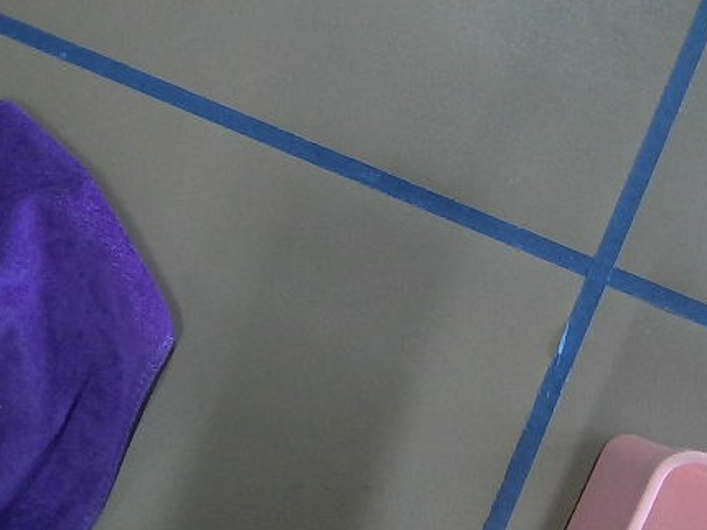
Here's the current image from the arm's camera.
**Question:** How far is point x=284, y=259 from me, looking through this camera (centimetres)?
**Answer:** 37.8 cm.

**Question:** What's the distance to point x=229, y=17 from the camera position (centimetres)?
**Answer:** 38.7 cm.

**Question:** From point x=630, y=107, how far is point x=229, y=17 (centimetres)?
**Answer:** 20.5 cm.

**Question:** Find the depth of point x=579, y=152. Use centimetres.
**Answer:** 36.5 cm.

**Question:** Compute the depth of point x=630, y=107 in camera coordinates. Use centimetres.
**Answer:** 36.3 cm.

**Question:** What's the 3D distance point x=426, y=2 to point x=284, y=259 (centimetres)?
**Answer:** 14.7 cm.

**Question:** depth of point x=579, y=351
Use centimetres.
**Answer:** 36.0 cm.

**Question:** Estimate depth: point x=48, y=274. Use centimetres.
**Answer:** 37.9 cm.

